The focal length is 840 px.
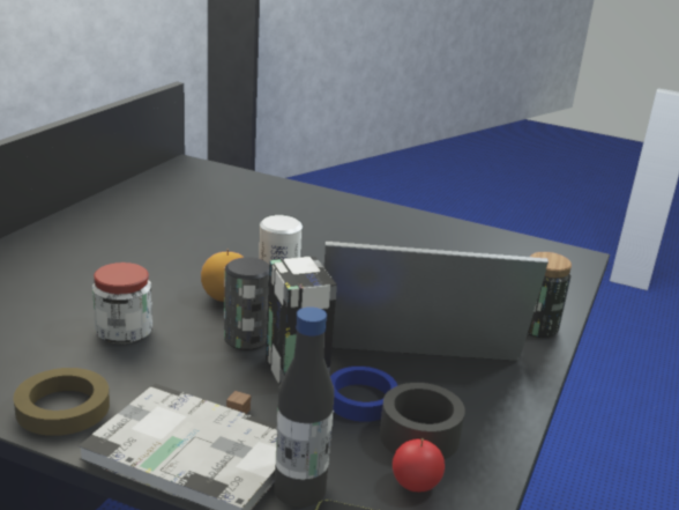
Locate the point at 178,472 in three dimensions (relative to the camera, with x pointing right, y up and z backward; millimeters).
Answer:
(-181, -244, -942)

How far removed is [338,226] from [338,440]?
2.218 ft

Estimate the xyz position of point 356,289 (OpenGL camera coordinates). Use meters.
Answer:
(0.023, -0.048, -1.166)

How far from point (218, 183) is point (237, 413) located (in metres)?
0.853

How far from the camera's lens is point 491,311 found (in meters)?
1.182

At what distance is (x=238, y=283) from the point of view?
1.171 m

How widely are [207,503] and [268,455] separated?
0.309 ft

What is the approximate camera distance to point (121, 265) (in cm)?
122.5

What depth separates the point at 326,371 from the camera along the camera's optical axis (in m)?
0.884

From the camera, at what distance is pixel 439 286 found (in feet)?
3.793

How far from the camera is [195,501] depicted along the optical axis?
926 mm

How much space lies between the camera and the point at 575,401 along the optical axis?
8.266 ft

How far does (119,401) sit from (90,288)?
32.0 centimetres

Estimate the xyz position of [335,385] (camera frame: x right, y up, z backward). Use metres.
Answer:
(-0.005, -0.176, -1.128)

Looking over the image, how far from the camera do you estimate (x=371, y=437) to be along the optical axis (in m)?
1.053

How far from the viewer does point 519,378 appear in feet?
3.941
